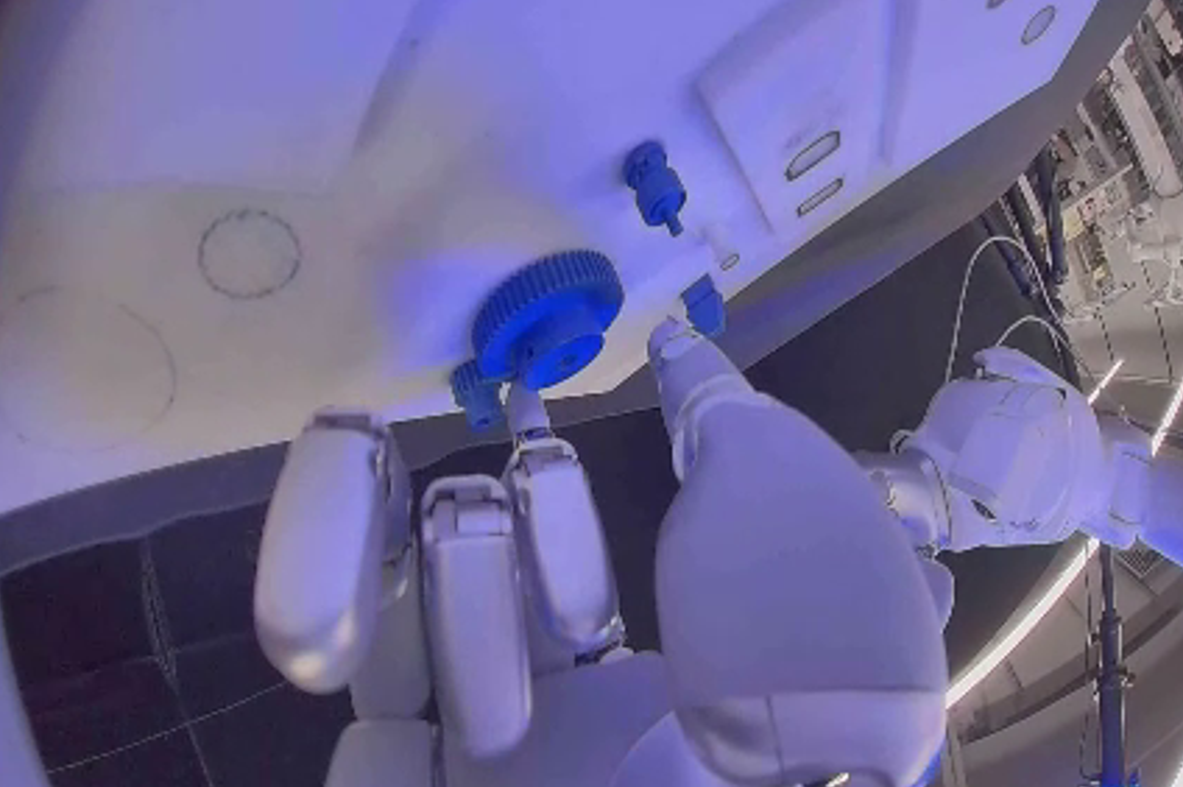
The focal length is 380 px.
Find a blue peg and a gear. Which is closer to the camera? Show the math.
Blue peg: pixel (654, 188), depth ≈ 9.6 cm
Gear: pixel (548, 313), depth ≈ 12.5 cm
Depths: 9.6 < 12.5
Closer: blue peg
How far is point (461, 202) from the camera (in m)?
0.080
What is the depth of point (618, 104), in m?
0.078
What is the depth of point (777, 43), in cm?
7.2
